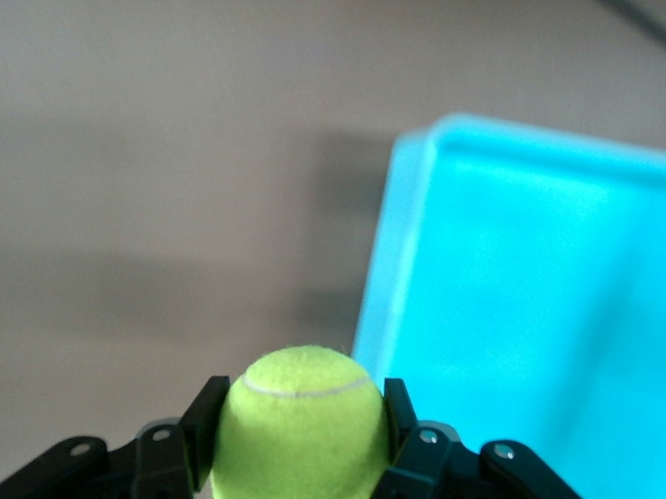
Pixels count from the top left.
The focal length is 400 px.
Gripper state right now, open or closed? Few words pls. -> Closed around an object
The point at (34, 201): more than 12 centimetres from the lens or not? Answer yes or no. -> Yes.
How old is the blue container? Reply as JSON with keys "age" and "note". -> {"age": null, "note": "can't tell the container's age from a photo"}
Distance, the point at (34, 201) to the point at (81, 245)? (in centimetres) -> 4.0
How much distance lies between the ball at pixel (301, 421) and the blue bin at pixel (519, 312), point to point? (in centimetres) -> 26.4
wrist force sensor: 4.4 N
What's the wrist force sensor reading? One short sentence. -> The wrist force sensor reads 4.4 N.
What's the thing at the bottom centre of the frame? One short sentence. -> It's a yellow-green tennis ball.
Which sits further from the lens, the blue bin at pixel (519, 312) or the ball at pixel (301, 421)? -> blue bin
